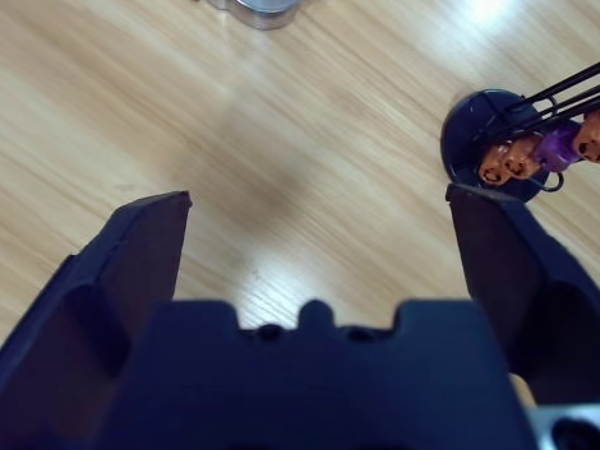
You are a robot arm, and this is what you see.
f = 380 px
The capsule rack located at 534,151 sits 10.1 in from the camera.
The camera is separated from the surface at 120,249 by 3.2 in.
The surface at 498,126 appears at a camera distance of 13.0 in.
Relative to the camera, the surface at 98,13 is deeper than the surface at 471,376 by 9.6 in.
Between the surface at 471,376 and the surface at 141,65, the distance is 12.6 in.
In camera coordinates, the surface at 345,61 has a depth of 12.7 in.
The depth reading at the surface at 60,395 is 2.6 in.
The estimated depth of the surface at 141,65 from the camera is 11.6 in.
